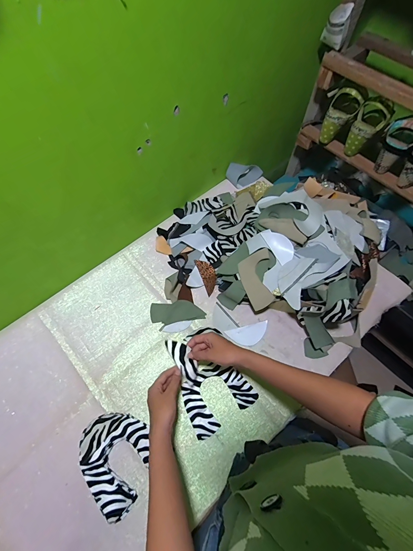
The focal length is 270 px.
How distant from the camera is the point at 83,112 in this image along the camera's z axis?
465mm

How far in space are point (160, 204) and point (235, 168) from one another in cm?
27.8

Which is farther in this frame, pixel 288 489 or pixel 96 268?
pixel 96 268

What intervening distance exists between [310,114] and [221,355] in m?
0.833

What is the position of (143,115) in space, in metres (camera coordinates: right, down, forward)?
(-0.125, -0.317, 0.544)

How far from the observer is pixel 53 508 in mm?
530

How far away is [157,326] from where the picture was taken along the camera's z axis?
2.265 ft

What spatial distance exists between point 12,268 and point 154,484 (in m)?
0.518

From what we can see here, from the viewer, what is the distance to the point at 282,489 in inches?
10.92

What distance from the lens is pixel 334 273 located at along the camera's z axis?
2.036 ft

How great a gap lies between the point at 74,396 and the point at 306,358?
54.4cm

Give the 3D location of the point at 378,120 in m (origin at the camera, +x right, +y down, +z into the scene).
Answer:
(0.529, -0.477, 0.843)

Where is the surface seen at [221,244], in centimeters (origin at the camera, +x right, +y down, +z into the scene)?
(4.1, -8.7, 76.9)

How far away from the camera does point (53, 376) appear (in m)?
0.635

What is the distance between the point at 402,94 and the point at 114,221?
0.753 meters

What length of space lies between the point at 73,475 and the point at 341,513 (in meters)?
0.548

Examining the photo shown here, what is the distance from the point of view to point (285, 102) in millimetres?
898

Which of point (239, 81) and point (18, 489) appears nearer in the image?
point (18, 489)

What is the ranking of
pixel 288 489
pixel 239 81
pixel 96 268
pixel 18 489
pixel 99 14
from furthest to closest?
pixel 96 268, pixel 239 81, pixel 18 489, pixel 99 14, pixel 288 489

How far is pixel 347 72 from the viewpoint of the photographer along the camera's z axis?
70.8cm

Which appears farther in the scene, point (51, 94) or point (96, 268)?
point (96, 268)

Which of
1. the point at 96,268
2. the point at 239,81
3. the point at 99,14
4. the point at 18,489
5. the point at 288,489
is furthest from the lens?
the point at 96,268

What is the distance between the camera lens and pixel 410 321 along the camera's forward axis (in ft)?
2.802
